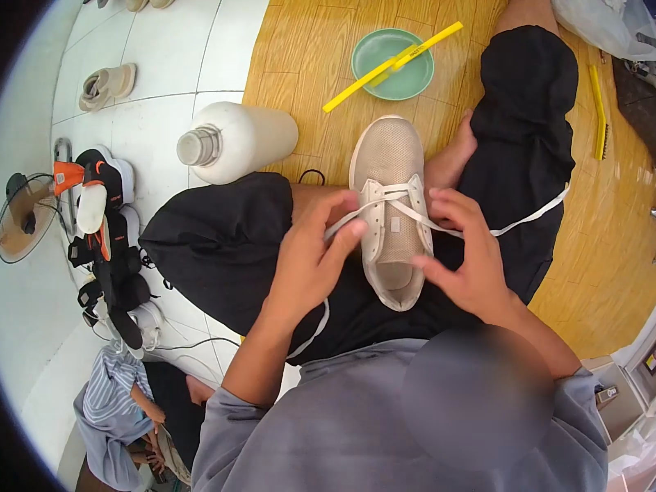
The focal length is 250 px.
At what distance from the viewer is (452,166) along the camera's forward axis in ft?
0.986

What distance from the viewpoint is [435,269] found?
0.239 m

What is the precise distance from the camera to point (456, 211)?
21.9cm

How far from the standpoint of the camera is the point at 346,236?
0.246 metres

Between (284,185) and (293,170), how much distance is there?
6.9 cm

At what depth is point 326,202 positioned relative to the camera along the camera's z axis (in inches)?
10.44

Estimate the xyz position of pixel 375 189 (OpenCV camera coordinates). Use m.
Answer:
(0.055, -0.066, 0.288)

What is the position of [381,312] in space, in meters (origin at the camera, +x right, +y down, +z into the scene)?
(0.075, 0.095, 0.347)

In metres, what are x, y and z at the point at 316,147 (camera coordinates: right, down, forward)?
(-0.022, -0.158, 0.384)

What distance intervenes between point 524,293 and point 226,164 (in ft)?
1.286

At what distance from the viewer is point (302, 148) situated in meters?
0.388

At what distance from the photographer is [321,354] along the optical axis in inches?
14.59

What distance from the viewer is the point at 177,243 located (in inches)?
10.96

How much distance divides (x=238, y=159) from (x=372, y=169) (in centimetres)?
15.7

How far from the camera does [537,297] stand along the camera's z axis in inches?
17.47
